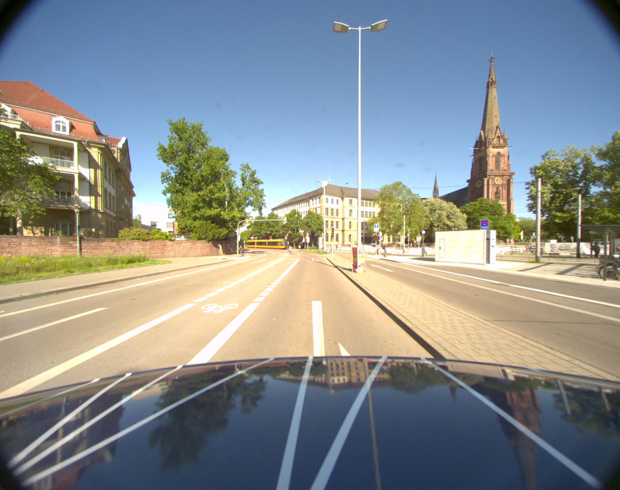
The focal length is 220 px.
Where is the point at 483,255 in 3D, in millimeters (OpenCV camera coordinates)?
(13531, 631, 17077)

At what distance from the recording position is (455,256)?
18.7m

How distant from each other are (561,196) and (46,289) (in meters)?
64.5

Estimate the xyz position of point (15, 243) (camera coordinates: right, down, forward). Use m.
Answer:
(-24.15, -0.33, 17.81)

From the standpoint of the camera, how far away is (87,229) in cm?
2928

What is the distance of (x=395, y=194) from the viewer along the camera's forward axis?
6283cm

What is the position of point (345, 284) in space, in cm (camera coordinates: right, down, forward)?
(145, 155, 918)

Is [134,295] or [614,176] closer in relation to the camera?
[134,295]

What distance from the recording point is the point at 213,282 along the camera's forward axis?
10.6 metres

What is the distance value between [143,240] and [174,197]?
13677 millimetres

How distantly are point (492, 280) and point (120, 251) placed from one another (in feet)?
101

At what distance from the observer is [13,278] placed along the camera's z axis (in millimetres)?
10177

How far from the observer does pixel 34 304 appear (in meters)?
6.96

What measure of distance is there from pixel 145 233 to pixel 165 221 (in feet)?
207

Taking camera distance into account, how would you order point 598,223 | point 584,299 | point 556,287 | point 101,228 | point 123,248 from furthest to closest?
point 598,223 > point 101,228 > point 123,248 > point 556,287 > point 584,299

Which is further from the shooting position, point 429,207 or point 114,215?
point 429,207

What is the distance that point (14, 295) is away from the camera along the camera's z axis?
758 cm

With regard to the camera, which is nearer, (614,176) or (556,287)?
(556,287)

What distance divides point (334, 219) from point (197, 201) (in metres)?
54.2

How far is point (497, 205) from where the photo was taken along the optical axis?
7834cm

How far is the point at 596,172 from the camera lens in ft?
116

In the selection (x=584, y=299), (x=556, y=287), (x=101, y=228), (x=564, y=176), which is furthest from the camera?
(x=564, y=176)

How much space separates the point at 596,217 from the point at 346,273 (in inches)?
1976
